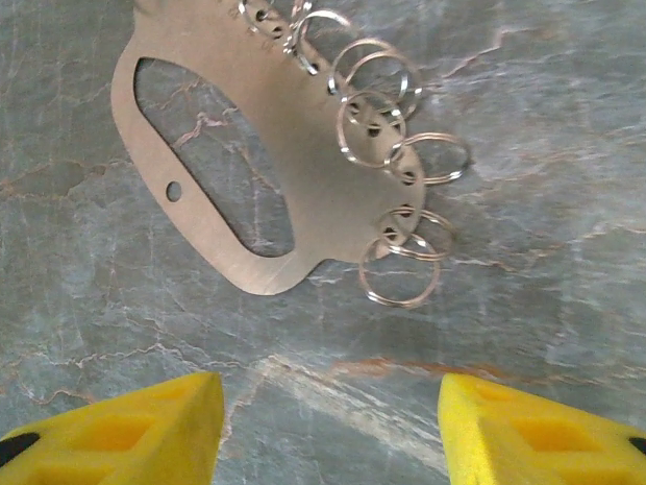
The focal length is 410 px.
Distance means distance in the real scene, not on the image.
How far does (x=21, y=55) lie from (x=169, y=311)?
0.496ft

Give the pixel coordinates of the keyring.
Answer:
[316, 164]

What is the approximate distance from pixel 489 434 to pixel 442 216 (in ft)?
0.216

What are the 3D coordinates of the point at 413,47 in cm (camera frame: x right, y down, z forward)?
(2.7, -5.9, 12.2)

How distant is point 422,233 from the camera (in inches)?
4.74

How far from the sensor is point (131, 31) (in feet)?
0.554

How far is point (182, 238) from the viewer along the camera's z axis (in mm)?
159

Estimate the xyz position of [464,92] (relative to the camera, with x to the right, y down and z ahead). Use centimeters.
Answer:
(4.1, -4.3, 11.6)

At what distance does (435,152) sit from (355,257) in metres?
0.040

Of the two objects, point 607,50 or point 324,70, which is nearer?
point 607,50

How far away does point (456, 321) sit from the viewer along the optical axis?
0.117 meters

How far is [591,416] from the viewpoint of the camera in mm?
69

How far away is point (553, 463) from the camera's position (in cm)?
5.7

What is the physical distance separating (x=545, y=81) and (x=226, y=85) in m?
0.105

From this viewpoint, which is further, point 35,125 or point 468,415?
point 35,125

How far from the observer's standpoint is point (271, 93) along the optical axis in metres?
0.141

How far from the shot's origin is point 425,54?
4.73 inches

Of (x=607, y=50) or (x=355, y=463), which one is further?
(x=355, y=463)
